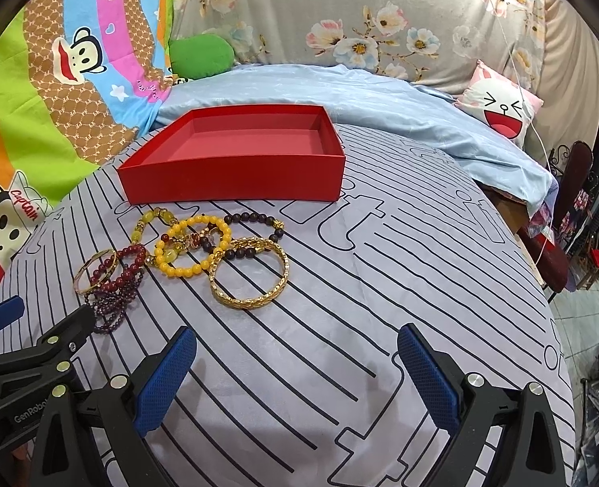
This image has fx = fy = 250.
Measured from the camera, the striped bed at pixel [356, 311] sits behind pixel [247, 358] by 2.7 cm.
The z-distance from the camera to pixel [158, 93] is 55.2 cm.
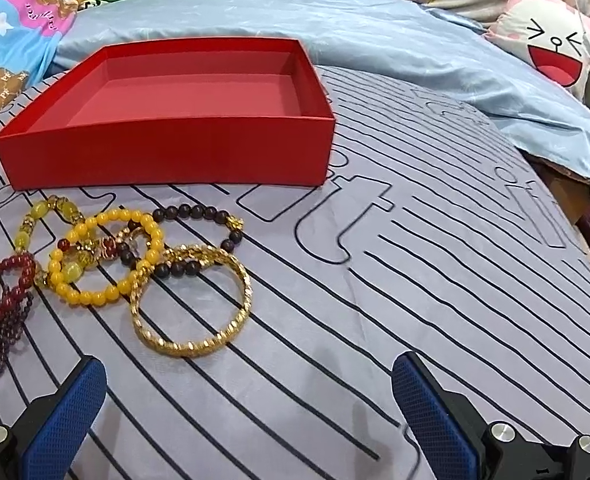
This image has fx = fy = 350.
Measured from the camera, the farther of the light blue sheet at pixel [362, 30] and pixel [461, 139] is the light blue sheet at pixel [362, 30].
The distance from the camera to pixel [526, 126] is 49.6 cm.
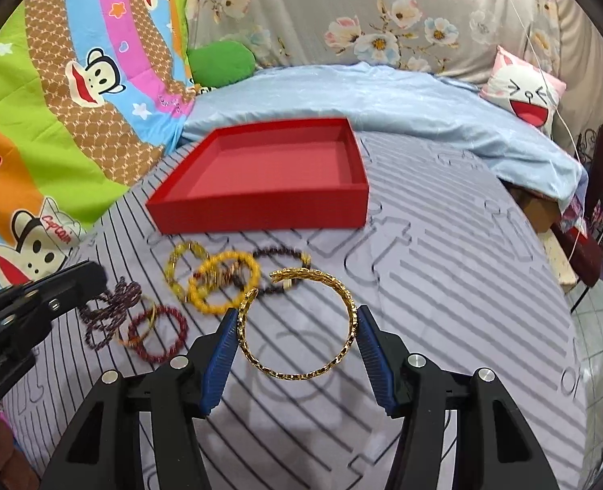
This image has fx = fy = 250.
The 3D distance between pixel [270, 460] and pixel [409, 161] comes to 40.8 cm.
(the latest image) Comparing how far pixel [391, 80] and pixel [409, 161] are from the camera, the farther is pixel [391, 80].
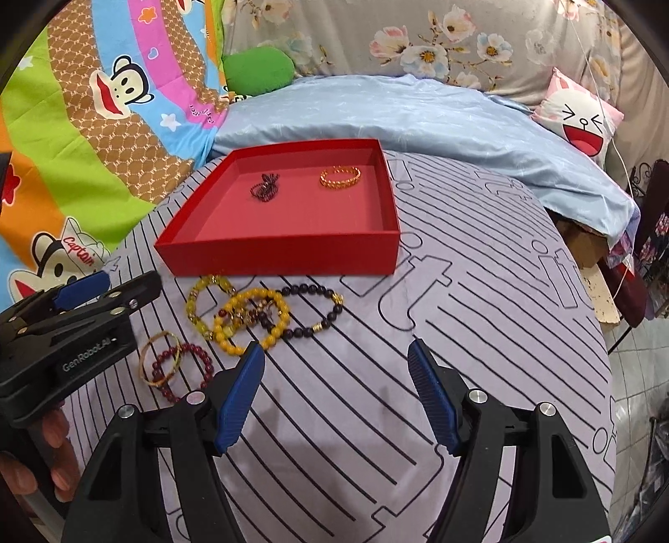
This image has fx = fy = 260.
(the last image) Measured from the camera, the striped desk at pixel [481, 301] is 21.0 cm away.
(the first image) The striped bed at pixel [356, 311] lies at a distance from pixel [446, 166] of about 34.6 cm.
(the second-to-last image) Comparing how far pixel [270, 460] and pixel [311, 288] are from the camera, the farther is pixel [311, 288].
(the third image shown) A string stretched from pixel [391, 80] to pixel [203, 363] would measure 107.2 cm.
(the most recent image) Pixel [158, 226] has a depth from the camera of 32.7 cm.
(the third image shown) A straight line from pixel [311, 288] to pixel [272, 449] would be 13.2 cm long.
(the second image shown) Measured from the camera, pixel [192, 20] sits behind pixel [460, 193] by 24.2 cm.
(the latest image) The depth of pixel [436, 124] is 46.3 cm.
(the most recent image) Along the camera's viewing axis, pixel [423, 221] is 28.8 cm out.
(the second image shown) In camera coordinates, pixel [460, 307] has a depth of 18.2 cm.
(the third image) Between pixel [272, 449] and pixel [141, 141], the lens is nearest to pixel [272, 449].
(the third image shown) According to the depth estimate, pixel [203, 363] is 7.5 cm from the camera.
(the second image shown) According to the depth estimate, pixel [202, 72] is 38.1 cm from the camera.
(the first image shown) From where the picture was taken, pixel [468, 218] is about 25.1 cm away.
